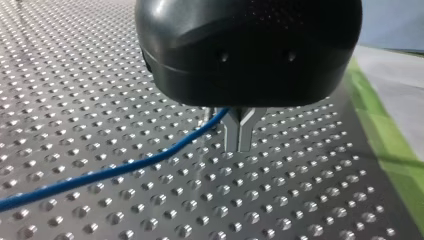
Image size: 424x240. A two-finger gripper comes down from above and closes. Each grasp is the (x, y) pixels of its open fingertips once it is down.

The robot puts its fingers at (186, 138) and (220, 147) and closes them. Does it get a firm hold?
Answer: Yes

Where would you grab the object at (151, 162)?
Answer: [[108, 179], [214, 142]]

